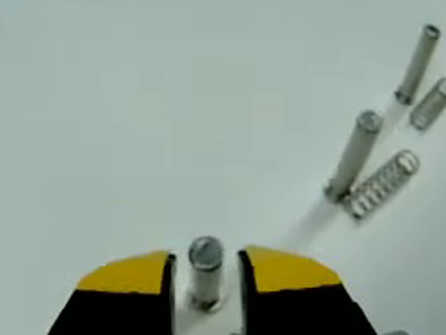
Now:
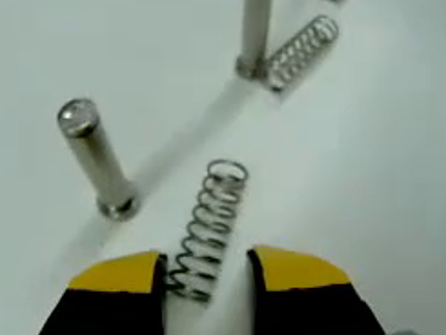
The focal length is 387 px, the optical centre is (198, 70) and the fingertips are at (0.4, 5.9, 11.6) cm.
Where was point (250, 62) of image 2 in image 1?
[338, 188]
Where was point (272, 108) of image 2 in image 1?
[350, 231]
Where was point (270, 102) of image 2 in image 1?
[349, 226]
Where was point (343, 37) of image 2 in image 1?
[422, 169]
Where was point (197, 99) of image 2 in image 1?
[285, 215]
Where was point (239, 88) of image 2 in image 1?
[324, 210]
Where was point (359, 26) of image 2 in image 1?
[438, 159]
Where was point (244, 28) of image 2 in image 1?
[341, 162]
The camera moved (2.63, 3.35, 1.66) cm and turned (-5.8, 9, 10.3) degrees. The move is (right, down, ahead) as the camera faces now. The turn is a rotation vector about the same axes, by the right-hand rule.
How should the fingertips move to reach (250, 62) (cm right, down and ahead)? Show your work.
Same point in image 1: (338, 188)
Lens distortion: too large to triangulate
Depth ≈ 17.8 cm
Right of the camera = (x − centre x) × depth / focal length = (250 − 198) × 17.8 / 387 = 2.4 cm
Down from the camera = (y − centre y) × depth / focal length = (62 − 70) × 17.8 / 387 = -0.4 cm
From the fingertips = (right, down, depth) − fingertips = (2.4, -0.4, 17.8) − (0.4, 5.9, 11.6) = (2.0, -6.3, 6.2) cm
Between the fingers? no
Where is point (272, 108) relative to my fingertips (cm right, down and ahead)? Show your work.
Same point in image 1: (350, 231)
Lens distortion: too large to triangulate
Depth ≈ 17.1 cm
Right of the camera = (x − centre x) × depth / focal length = (272 − 198) × 17.1 / 387 = 3.3 cm
Down from the camera = (y − centre y) × depth / focal length = (108 − 70) × 17.1 / 387 = 1.7 cm
From the fingertips = (right, down, depth) − fingertips = (3.3, 1.7, 17.1) − (0.4, 5.9, 11.6) = (2.9, -4.2, 5.5) cm
Between the fingers? no
